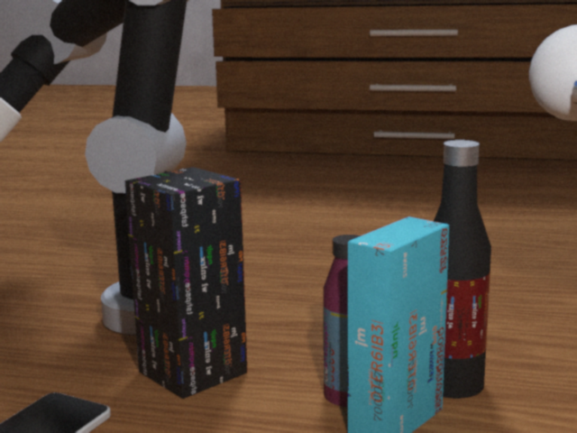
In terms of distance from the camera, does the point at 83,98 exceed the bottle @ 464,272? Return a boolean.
True

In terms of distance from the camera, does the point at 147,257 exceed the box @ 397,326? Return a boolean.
True

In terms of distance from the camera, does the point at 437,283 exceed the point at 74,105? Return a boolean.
False

